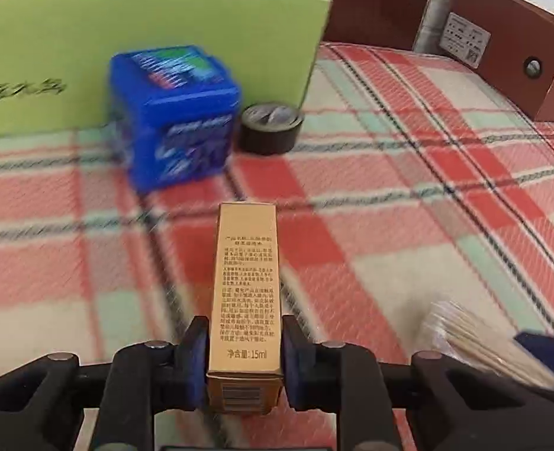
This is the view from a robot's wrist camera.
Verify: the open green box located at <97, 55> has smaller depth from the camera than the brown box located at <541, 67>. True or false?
True.

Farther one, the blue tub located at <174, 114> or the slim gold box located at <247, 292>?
The blue tub.

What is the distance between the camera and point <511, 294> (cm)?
~23.4 cm.

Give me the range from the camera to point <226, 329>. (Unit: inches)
~4.9 in.

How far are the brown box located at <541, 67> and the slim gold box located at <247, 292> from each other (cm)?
~43.9 cm.

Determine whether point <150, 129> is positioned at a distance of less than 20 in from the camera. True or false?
True.

